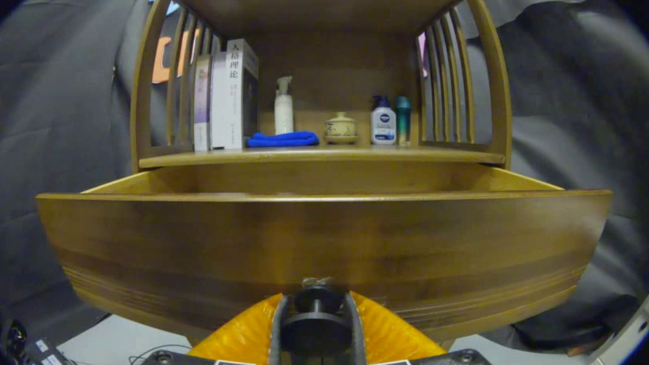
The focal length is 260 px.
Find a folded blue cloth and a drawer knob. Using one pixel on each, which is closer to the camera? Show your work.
Folded blue cloth: pixel (283, 139), depth ≈ 49.4 cm
Drawer knob: pixel (315, 322), depth ≈ 10.2 cm
Compare the depths: 10.2 < 49.4
Answer: drawer knob
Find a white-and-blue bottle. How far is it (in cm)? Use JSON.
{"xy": [383, 121], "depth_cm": 59.0}
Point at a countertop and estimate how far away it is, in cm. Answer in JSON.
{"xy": [322, 157], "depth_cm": 29.8}
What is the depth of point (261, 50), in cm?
57.0
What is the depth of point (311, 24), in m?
0.512
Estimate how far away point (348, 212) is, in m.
0.133
